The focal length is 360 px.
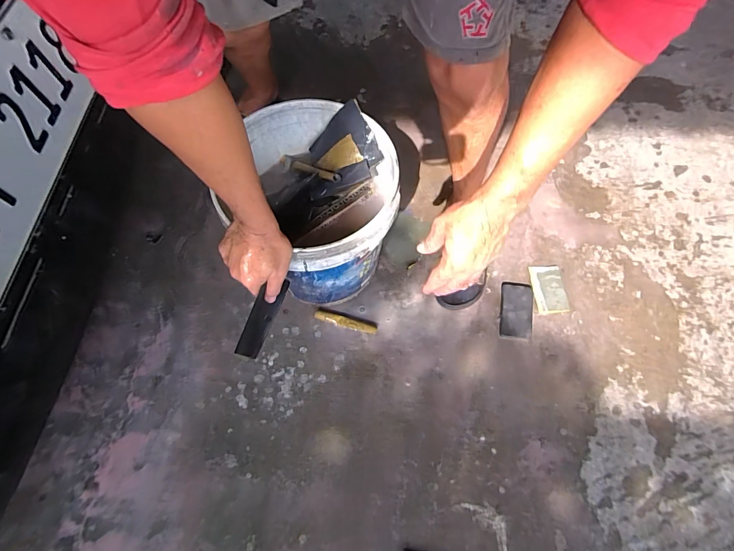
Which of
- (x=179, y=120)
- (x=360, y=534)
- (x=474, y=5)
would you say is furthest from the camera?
(x=360, y=534)

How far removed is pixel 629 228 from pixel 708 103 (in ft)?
1.861

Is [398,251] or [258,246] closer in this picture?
[258,246]

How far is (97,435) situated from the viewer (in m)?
0.708

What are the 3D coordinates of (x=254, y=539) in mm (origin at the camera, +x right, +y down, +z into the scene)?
(-203, 477, 650)

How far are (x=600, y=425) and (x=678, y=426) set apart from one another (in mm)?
160

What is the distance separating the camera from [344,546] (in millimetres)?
645

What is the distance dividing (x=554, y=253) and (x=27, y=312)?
1.010 meters

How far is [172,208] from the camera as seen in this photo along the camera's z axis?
0.914m

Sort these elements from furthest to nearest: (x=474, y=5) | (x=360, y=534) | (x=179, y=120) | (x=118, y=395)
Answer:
1. (x=118, y=395)
2. (x=360, y=534)
3. (x=474, y=5)
4. (x=179, y=120)

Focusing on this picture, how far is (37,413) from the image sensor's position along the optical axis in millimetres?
495

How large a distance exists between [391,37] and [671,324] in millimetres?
1139

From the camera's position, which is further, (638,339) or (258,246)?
(638,339)

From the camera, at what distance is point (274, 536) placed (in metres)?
0.655

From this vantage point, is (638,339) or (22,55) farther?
(638,339)

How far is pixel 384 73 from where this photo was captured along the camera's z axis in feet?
3.695

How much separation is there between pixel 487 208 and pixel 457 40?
0.687 ft

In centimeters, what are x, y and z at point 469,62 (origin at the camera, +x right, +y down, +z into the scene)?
(12.4, -25.9, 43.8)

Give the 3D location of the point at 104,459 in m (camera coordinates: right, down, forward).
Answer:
(-0.507, 0.354, 0.695)

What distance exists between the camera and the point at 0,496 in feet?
1.405

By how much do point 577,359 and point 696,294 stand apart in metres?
0.351

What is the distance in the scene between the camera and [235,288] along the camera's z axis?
32.96 inches

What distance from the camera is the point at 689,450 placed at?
2.354 feet
